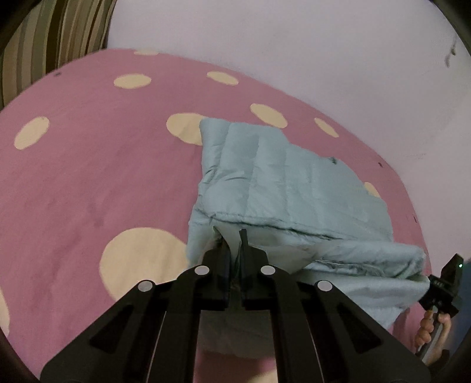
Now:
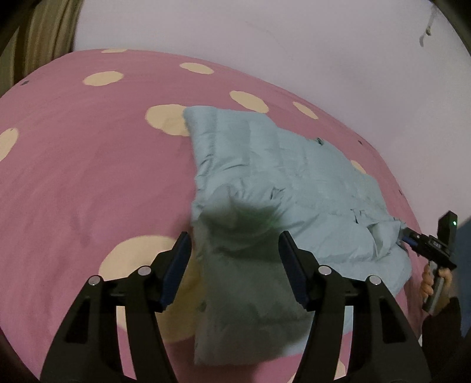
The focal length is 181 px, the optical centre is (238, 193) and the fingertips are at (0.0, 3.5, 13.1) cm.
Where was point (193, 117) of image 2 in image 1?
[207, 129]
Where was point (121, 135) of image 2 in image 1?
[142, 138]
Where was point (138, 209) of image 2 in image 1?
[146, 204]
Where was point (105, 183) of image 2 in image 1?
[122, 179]
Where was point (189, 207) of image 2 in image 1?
[189, 209]
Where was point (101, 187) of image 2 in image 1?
[118, 182]
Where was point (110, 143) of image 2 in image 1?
[132, 144]
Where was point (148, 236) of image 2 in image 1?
[150, 228]
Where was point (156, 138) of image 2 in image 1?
[172, 145]
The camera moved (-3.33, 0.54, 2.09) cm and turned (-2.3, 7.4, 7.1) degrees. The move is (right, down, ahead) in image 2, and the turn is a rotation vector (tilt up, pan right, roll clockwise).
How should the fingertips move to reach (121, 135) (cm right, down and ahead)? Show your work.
Match in image 1: (142, 138)
Lens distortion: too large to triangulate
Depth by eye ≈ 20.8 cm
Right of the camera ≈ -16.6 cm
Down from the camera ≈ -8.3 cm
Offset = (right, down, depth) - fingertips = (-16.6, -8.3, 20.8) - (0.0, 3.5, 13.1) = (-16.6, -11.8, 7.7) cm
Between the fingers? no
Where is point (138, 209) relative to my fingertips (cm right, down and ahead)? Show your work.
Match in image 1: (146, 204)
Lens distortion: significant, but it mostly cancels in the depth
Without the rotation = (146, 204) rotated by (2.3, -7.4, -7.1) degrees = (117, 211)
Shift in x = 117 - 138 = -21 px
Pixels from centre = 117 - 238 = -121 px
Depth = (focal length × move right - pixels from centre × move ahead) / shift = (181 × (-3.33) - (-121) × 2.09) / (-21) = (-602.73 - (-252.89)) / (-21) = -349.84 / (-21) = 16.7 cm
Right of the camera ≈ -10.4 cm
Down from the camera ≈ 1.6 cm
Offset = (right, down, depth) - fingertips = (-10.4, 1.6, 16.7) - (0.0, 3.5, 13.1) = (-10.4, -1.9, 3.6) cm
Between the fingers? no
